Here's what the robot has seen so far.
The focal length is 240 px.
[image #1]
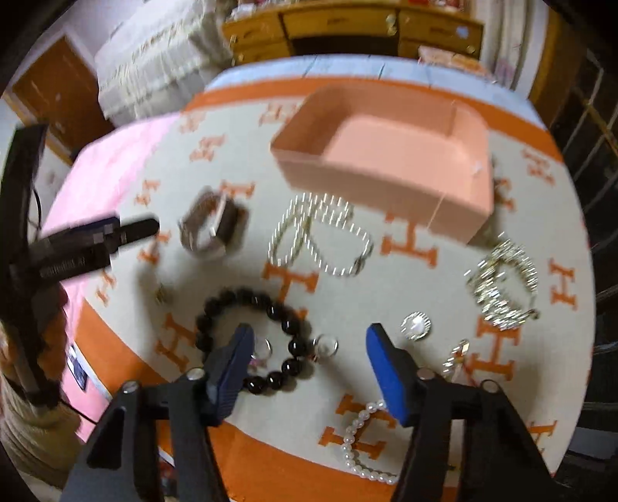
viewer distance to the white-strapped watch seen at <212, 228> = 18.9 cm.
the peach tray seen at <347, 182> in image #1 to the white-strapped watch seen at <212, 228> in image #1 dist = 11.8 cm.
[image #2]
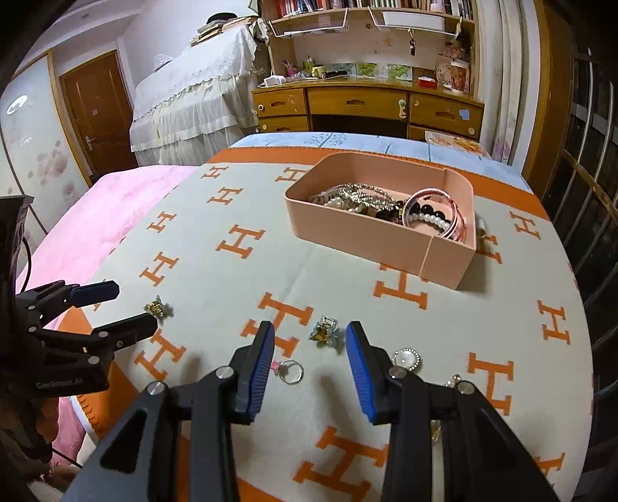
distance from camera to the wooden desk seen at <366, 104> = 87.1 cm.
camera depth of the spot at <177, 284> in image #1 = 20.5 cm.
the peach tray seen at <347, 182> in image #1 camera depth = 16.6 cm.
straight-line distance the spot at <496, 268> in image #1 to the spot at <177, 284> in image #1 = 28.6 cm.
